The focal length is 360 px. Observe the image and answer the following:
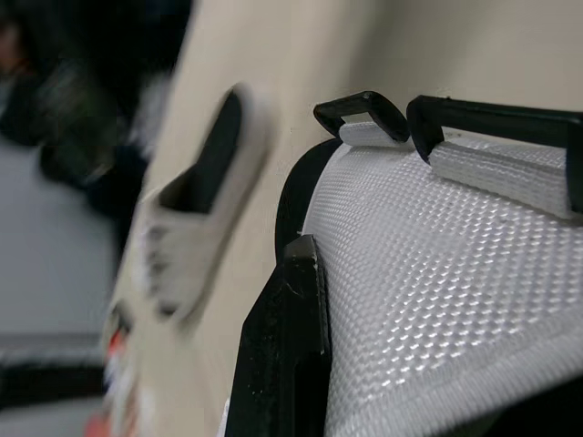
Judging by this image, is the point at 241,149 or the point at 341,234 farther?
the point at 241,149

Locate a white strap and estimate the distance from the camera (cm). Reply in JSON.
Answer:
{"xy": [437, 272], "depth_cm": 6.1}

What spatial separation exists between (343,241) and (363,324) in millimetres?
25

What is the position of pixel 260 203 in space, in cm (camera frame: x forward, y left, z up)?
(31.4, 2.9, 1.3)

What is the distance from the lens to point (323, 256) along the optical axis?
0.086 metres

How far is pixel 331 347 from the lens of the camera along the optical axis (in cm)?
6.2

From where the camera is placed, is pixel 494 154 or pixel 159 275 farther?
pixel 159 275

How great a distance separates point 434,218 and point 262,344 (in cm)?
4.0

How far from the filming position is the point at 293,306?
67mm

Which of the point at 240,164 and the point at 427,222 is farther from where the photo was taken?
the point at 240,164

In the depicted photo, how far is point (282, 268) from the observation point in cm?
7.9

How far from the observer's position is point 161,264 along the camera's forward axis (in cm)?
35.1

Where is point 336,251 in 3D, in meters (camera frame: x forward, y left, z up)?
(0.082, -0.010, -0.008)

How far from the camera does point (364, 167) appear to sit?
103 mm

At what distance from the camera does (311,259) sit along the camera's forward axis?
0.081 metres

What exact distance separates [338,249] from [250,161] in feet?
0.807

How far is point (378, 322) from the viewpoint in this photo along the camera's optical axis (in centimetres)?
6.0

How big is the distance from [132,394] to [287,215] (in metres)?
0.550
